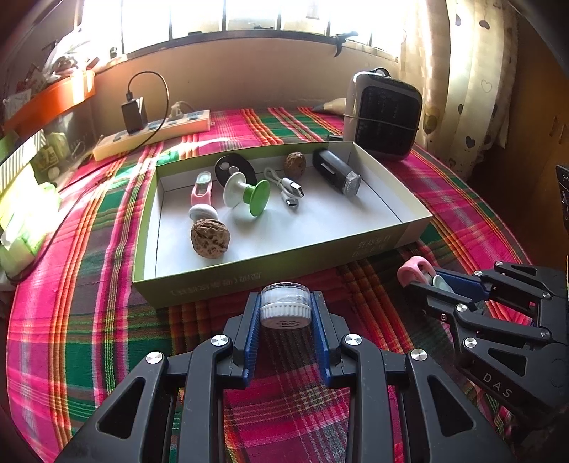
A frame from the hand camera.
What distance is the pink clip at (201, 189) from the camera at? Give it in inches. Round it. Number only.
8

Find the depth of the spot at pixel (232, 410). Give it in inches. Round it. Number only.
4

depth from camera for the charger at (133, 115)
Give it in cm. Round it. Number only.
28

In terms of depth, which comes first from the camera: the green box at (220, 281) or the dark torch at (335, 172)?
green box

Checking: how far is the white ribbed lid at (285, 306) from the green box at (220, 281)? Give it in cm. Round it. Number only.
4

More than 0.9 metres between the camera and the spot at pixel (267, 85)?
no

